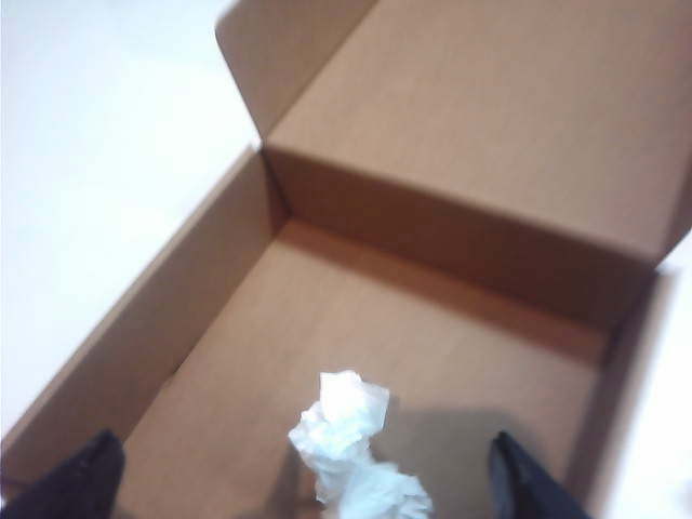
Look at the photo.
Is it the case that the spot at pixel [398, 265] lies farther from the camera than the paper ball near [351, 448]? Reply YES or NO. YES
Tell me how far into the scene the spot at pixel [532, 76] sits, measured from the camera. 248 millimeters
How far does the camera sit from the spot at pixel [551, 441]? 214 millimeters
